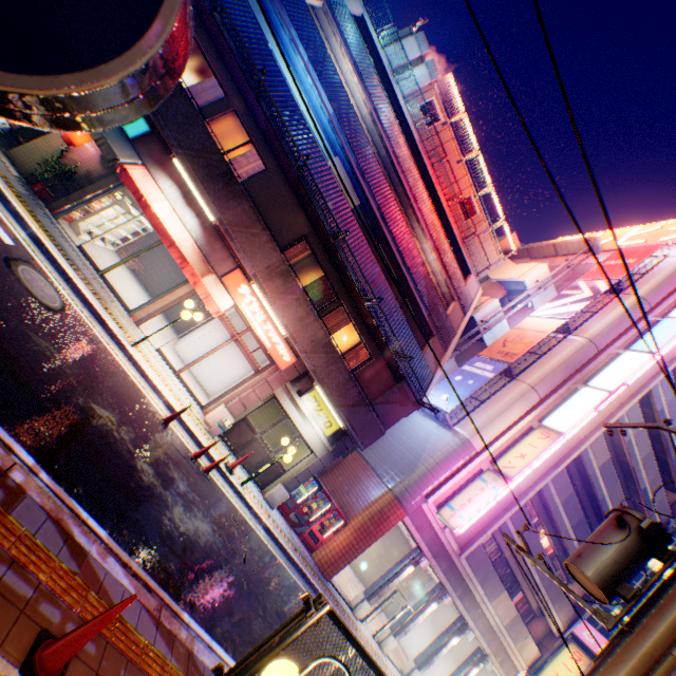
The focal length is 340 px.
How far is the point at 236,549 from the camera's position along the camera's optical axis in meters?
8.69

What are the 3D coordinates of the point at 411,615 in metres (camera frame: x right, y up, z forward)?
(3.70, -13.97, 17.03)

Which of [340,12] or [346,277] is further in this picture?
[340,12]

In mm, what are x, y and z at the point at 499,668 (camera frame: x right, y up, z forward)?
(9174, -18799, 19250)

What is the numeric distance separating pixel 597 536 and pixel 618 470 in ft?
70.8

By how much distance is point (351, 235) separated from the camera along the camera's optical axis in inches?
508

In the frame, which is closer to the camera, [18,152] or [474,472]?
[18,152]

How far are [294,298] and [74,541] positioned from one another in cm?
884

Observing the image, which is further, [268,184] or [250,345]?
[250,345]

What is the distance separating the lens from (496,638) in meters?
18.9

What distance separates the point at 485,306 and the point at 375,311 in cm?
1191

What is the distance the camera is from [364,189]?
14312mm

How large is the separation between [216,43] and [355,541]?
64.7 ft

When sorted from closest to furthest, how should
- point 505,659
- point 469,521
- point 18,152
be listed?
point 18,152, point 469,521, point 505,659

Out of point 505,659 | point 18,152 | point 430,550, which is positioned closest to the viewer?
point 18,152

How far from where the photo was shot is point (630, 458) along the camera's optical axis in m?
20.3

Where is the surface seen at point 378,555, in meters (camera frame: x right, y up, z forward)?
(2.97, -15.84, 24.67)

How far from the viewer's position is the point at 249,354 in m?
13.2

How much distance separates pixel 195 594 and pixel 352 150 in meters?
15.1

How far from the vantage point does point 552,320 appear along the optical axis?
19781 millimetres

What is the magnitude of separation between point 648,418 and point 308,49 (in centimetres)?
2850

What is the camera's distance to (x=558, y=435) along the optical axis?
1605 centimetres

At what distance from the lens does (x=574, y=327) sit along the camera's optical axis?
19547mm
